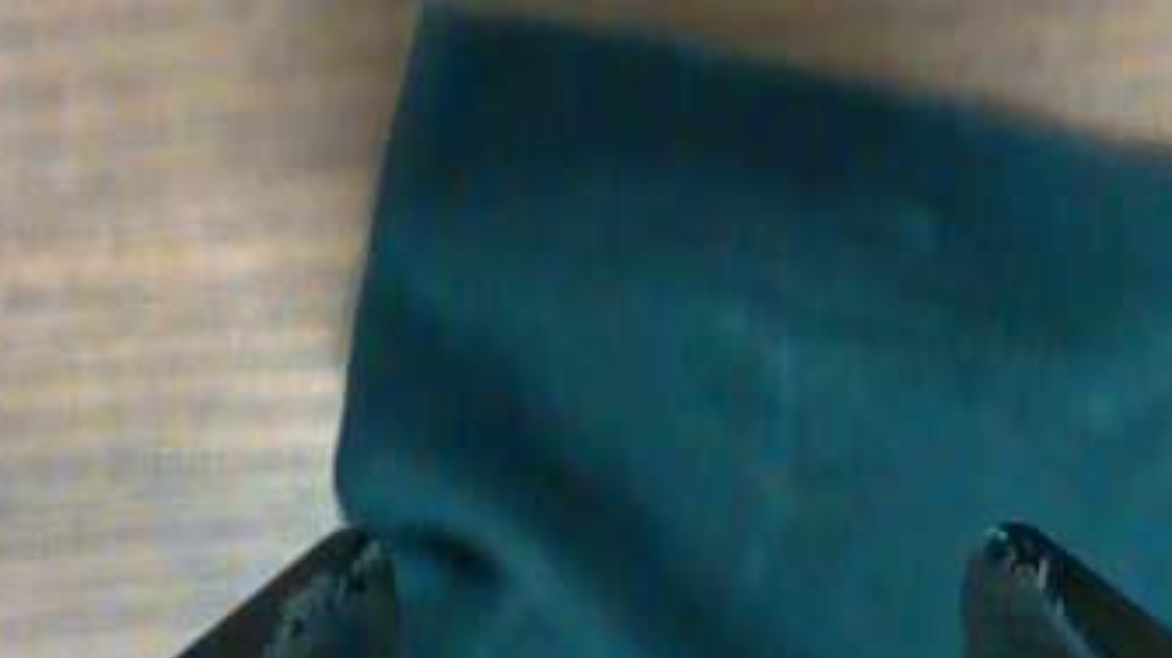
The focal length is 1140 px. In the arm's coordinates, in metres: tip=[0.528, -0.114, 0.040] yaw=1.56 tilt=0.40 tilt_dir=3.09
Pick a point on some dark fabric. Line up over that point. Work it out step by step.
Dark fabric: pixel (795, 323)
Where the gripper would land: (668, 435)
Gap right in the image ≈ 0.016 m
Gap up in the image ≈ 0.014 m
Image right, in the arm's axes = (cos(yaw), sin(yaw)) = (cos(1.56), sin(1.56)) = (0.011, 1.000)
Image up, in the arm's axes = (-sin(yaw), cos(yaw)) = (-1.000, 0.011)
Move = gap right × image right + gap up × image up = 0.016 × (0.011, 1.000) + 0.014 × (-1.000, 0.011) = (-0.014, 0.016) m
Goal = tip + move = (0.528, -0.114) + (-0.014, 0.016) = (0.514, -0.098) m
Distance to move = √((-0.014)² + 0.016²) = 0.021 m
Lined up already (within 0.02 m)? 0.021 ≥ 0.02, so no
